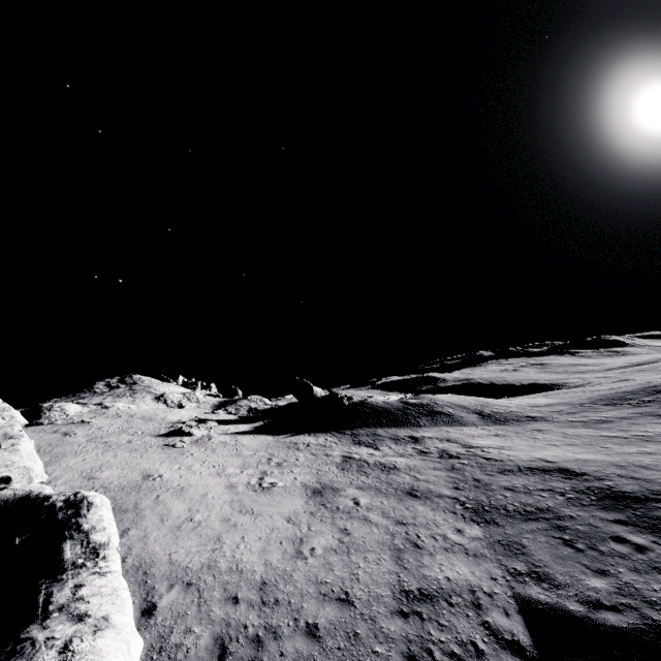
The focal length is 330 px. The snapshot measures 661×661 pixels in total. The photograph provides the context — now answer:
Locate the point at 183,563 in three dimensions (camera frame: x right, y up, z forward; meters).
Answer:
(-4.36, -6.89, 9.78)

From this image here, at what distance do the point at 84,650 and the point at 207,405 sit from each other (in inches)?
1490

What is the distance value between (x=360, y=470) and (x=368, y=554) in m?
8.76

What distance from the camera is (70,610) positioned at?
7230 millimetres

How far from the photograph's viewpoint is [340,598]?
809cm

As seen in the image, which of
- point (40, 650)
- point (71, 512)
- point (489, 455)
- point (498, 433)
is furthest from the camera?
point (498, 433)

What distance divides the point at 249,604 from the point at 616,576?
8.63 meters

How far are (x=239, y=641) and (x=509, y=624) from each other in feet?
19.0

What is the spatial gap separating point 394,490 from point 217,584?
8277 millimetres

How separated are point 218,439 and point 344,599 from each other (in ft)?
66.4

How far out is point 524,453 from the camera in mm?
17953

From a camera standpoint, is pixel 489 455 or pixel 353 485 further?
pixel 489 455

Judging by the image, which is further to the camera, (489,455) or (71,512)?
(489,455)

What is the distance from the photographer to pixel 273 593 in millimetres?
8500

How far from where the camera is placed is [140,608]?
8180 mm

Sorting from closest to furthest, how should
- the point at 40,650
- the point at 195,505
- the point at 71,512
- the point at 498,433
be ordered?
1. the point at 40,650
2. the point at 71,512
3. the point at 195,505
4. the point at 498,433

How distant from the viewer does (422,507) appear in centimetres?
1268

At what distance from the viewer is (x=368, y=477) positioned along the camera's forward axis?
1697 cm

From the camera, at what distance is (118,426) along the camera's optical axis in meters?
27.8

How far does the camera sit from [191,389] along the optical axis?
49.1m

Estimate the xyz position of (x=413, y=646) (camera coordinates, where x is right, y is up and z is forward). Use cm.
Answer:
(168, -636, 666)

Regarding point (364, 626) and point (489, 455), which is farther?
point (489, 455)

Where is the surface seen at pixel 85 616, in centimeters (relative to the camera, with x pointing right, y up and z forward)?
(-528, -615, 712)
